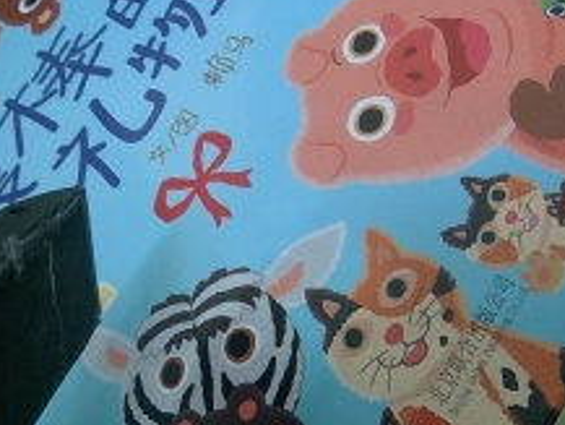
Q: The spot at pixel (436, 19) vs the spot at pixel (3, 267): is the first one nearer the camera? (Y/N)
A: N
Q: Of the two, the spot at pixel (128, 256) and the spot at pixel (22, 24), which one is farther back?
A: the spot at pixel (22, 24)
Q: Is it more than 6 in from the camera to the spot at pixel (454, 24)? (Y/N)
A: N
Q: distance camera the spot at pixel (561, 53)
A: approximately 3.5 in
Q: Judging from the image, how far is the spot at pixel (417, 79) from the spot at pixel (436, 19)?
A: approximately 0.6 in
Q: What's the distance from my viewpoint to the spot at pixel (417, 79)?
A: approximately 4.0 in
